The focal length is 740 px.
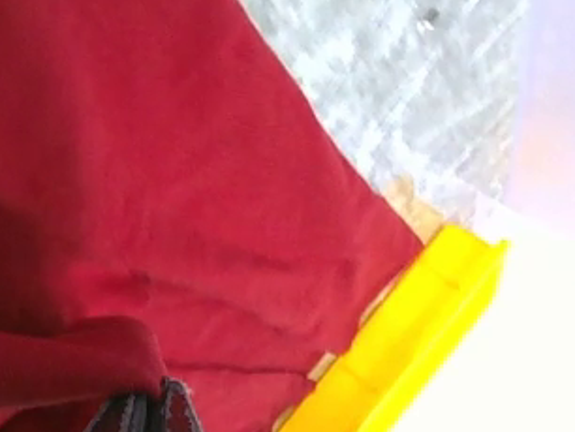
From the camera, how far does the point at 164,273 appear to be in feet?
0.950

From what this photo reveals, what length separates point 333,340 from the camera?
585mm

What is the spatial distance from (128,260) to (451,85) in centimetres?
29.7

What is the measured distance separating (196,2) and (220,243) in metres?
0.129

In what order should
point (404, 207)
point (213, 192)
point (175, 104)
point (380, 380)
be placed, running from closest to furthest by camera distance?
1. point (175, 104)
2. point (213, 192)
3. point (404, 207)
4. point (380, 380)

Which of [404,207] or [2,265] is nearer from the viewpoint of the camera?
[2,265]

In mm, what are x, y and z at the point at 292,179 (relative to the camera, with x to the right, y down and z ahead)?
(1, -16, 344)

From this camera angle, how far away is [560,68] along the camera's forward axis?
0.580 metres

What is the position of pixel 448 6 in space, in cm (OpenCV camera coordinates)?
(8.1, -10.6, 40.8)

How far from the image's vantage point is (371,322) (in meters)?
0.703

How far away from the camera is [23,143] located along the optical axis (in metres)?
0.185

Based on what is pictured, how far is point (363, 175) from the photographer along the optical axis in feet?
1.500

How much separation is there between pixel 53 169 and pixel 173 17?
56 mm

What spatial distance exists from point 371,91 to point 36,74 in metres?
0.239

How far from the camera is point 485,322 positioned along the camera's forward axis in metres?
0.956

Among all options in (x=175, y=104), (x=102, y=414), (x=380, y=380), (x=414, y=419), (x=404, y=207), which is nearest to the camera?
(x=102, y=414)

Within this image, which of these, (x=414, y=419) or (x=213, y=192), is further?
(x=414, y=419)

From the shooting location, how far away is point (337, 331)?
1.908ft

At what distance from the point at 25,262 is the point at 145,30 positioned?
75mm

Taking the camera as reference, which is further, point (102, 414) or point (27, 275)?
point (27, 275)

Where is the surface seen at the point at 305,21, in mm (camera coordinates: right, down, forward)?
(6, -73, 296)

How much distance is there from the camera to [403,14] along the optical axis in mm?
367

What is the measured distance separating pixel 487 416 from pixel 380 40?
68.0cm
